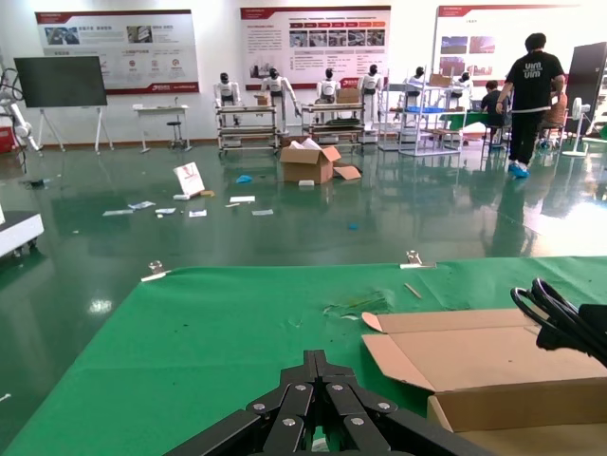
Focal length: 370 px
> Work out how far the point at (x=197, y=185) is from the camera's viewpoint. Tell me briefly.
Relative to the camera, the point at (x=197, y=185) sits at a depth of 397.3 cm.
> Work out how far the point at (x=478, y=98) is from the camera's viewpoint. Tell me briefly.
Relative to the camera, the point at (x=478, y=98) sits at a depth of 547.7 cm.
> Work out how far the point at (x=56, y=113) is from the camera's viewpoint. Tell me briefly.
Relative to the camera, the point at (x=56, y=113) sits at a depth of 561.8 cm.
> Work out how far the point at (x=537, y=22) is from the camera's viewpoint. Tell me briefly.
Relative to the camera, the point at (x=537, y=22) sits at a depth of 540.9 cm.
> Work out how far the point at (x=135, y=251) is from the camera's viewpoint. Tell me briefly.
Relative to the camera, the point at (x=135, y=251) sits at a depth of 269.3 cm.
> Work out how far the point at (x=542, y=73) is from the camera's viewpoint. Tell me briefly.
Relative to the camera, the point at (x=542, y=73) sits at a depth of 394.0 cm.
